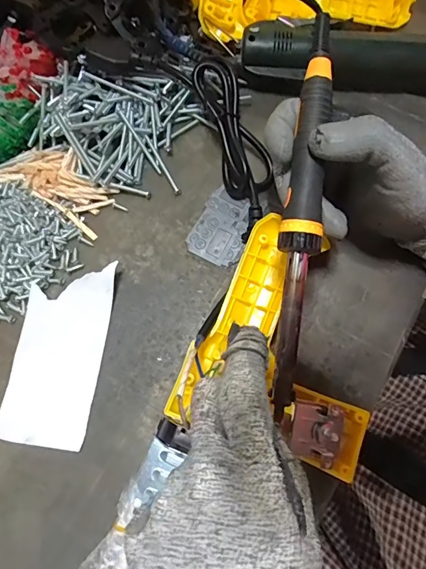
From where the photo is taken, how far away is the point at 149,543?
162mm

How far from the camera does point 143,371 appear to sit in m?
0.286

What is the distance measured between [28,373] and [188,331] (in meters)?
0.116

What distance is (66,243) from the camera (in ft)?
1.022

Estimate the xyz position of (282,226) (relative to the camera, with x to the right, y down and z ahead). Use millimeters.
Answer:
(40, -33, 224)

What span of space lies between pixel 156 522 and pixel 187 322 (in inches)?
5.88

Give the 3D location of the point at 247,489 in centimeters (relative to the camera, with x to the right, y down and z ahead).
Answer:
(1.3, 7.6, 15.3)

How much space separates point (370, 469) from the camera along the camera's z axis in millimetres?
398

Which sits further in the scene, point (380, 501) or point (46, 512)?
point (380, 501)

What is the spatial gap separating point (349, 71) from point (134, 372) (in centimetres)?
31.4

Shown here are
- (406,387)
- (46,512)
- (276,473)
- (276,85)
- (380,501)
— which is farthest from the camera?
(406,387)

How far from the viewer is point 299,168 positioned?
0.737ft

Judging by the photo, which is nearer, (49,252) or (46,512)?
(46,512)

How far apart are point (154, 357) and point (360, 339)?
149 millimetres

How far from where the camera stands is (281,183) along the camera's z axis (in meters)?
0.246

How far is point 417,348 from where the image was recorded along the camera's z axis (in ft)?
1.456

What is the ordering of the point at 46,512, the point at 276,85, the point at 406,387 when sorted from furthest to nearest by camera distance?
the point at 406,387
the point at 276,85
the point at 46,512

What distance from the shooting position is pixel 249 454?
157mm

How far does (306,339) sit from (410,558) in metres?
0.222

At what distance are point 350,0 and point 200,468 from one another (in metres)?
0.418

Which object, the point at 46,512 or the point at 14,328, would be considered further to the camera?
the point at 14,328

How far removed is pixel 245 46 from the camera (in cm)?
32.5

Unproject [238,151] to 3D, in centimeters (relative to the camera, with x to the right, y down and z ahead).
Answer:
(2.0, -10.7, 31.3)
